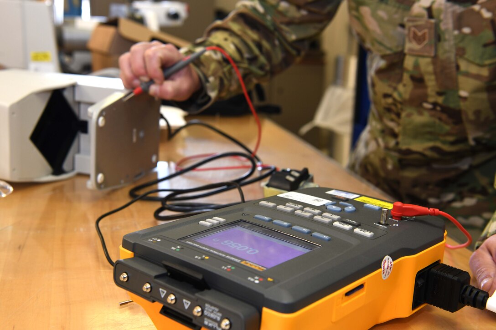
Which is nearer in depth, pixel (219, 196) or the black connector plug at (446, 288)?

Looks like the black connector plug at (446, 288).

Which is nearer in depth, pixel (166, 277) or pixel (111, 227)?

Looks like pixel (166, 277).

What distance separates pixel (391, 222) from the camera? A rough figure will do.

Somewhere near 64 centimeters.

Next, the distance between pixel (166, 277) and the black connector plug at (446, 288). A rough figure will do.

Around 23 centimeters, point to point.

